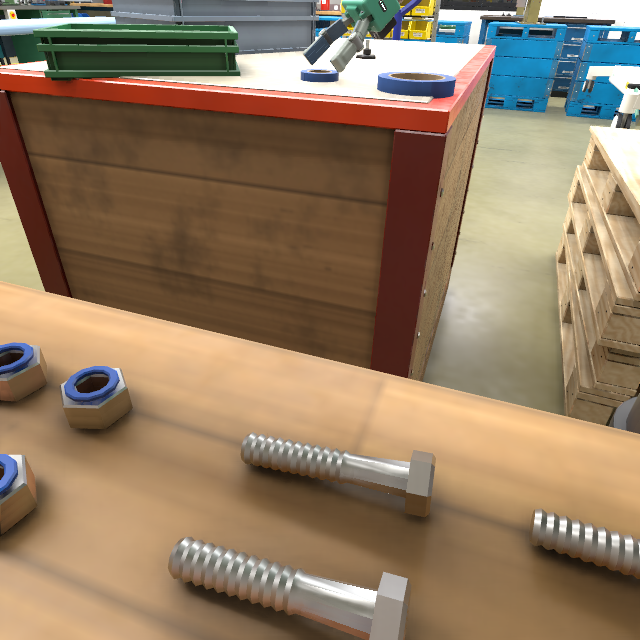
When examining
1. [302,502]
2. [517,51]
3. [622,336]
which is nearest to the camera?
[302,502]

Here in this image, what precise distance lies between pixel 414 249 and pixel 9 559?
2.072ft

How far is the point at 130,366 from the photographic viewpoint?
22.4 cm

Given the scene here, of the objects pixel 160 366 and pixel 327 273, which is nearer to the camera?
pixel 160 366

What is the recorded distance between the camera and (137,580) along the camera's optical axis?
14.2cm

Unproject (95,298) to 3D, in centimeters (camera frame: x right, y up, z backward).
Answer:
(-47.8, 4.6, -101.9)

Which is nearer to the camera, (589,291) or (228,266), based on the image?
(228,266)

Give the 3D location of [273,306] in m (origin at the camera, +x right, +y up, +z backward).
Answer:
(-0.084, 0.024, -0.864)

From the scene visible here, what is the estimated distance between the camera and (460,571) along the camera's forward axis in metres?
0.147

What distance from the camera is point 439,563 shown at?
149 mm

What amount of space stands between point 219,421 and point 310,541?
0.064m

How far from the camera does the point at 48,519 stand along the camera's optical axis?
0.158m

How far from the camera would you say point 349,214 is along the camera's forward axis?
720 mm

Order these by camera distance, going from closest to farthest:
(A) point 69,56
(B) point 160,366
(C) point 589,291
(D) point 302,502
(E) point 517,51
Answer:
(D) point 302,502, (B) point 160,366, (A) point 69,56, (C) point 589,291, (E) point 517,51

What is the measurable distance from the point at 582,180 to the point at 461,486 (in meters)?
2.083

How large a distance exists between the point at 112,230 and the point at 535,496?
35.34 inches

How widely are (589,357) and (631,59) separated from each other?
497.8 centimetres

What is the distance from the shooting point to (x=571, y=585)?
0.472ft

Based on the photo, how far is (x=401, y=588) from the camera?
12.4 cm

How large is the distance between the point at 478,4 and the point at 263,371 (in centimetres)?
882.0

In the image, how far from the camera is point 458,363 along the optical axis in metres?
1.607

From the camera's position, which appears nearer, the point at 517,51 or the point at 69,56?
the point at 69,56

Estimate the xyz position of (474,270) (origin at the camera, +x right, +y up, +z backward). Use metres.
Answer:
(0.700, 0.224, -2.170)
